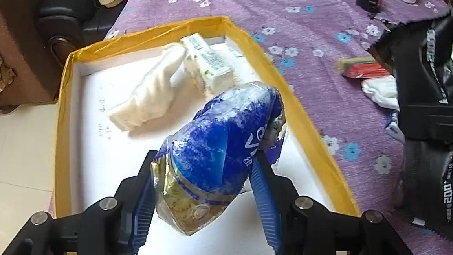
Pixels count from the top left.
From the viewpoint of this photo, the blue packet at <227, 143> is 4 inches away.
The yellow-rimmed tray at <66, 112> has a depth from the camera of 9 inches.
